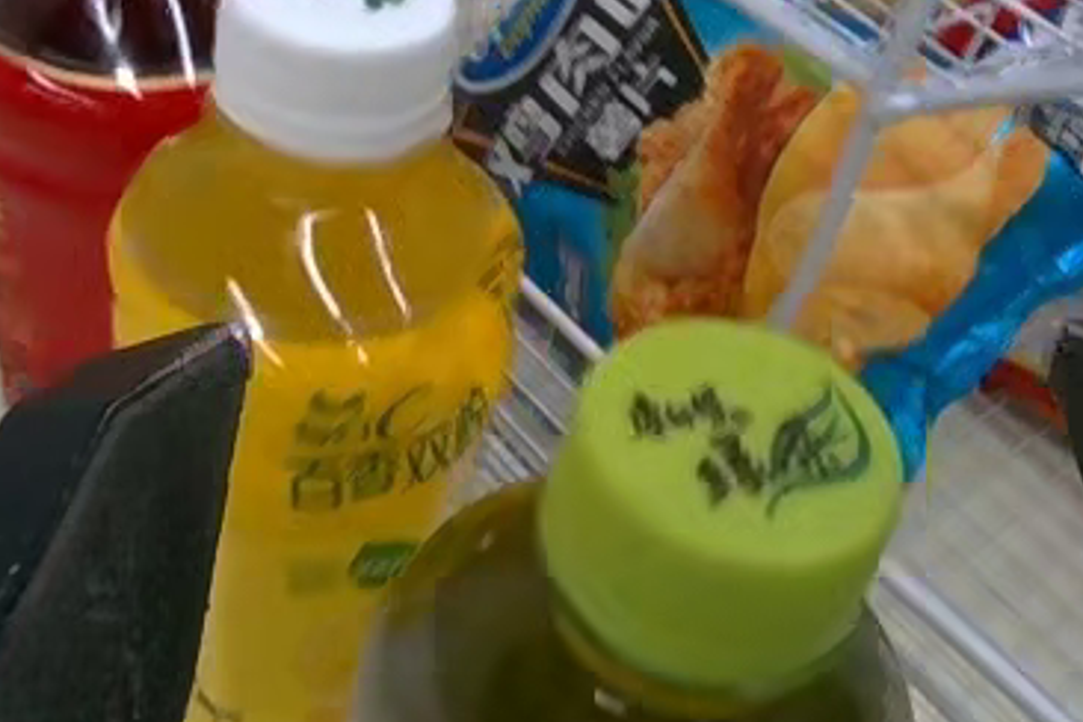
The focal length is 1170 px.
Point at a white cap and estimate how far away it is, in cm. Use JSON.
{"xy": [332, 51], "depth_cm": 13.6}
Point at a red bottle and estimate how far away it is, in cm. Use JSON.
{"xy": [78, 25], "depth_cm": 18.9}
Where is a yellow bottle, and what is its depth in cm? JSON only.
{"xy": [315, 217], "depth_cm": 14.9}
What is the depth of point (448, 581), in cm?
11.8
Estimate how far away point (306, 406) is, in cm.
15.1
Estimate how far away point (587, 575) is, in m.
0.095
